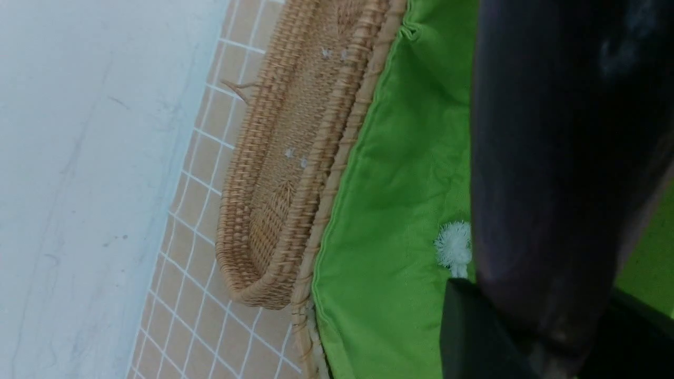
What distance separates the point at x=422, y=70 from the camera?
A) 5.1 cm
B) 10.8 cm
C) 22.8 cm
C) 22.8 cm
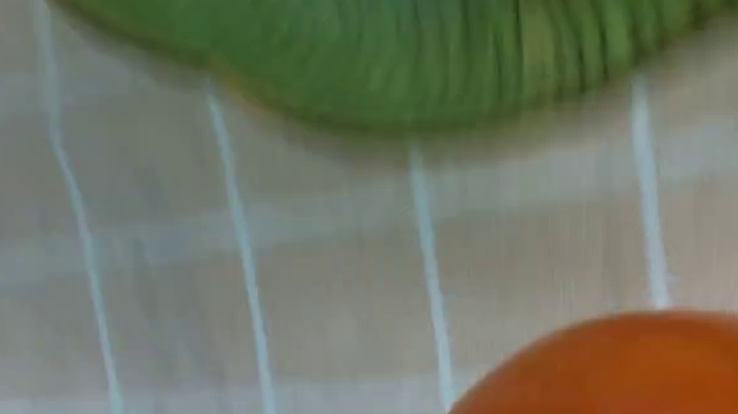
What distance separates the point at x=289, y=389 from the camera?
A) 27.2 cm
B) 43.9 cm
A) 27.2 cm
